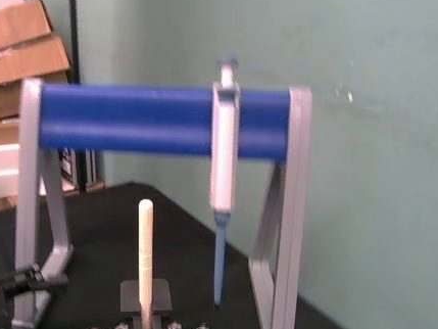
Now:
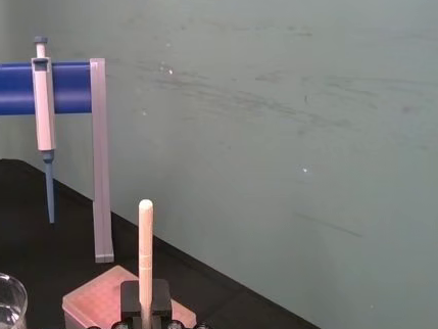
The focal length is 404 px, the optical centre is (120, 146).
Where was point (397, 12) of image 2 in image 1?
out of view
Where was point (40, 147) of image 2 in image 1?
[216, 204]
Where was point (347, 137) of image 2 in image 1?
out of view
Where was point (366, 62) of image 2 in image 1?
out of view
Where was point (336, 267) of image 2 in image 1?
out of view
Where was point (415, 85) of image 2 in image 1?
out of view
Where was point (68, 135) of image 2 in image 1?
hidden
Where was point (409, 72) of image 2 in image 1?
out of view
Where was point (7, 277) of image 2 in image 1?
out of view
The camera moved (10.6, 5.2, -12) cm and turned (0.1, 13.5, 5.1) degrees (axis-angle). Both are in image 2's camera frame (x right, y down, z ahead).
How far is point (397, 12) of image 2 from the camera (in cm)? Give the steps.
In image 1: out of view, so can't triangulate
Depth: about 55.0 cm
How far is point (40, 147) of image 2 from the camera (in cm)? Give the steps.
In image 1: (216, 204)
Lens distortion: small
Without the rotation = (216, 204) rotated by (-0.1, -13.5, -5.1) degrees = (124, 199)
Disparity in x = 124 - 40 = 84 px
Pixels from centre = 124 - 120 = 4 px
Depth = (focal length * move right - pixels from centre * move ahead) / disparity = (404 * 10.6 - 4 * (-12)) / 84 = (4282.4 - (-48)) / 84 = 4330.4 / 84 = 51.6 cm
